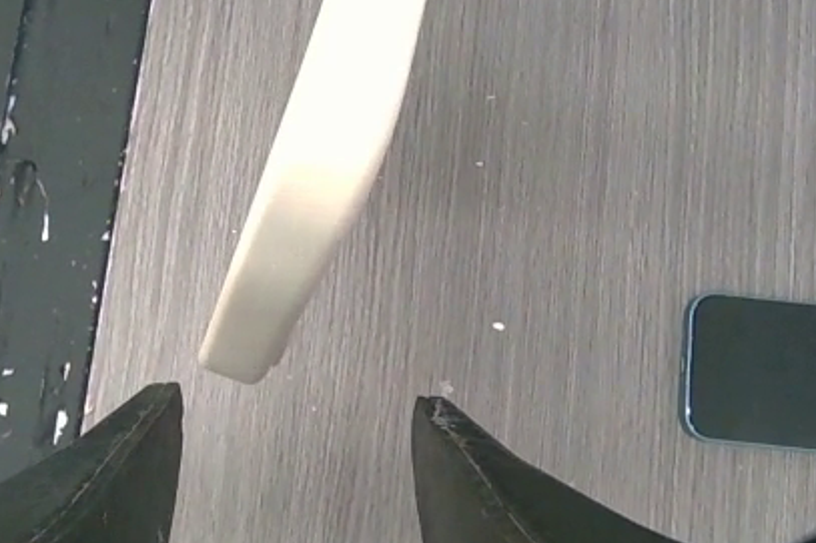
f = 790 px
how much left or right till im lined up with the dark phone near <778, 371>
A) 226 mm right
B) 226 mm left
A)
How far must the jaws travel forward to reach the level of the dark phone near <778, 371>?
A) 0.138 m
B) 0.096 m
A)
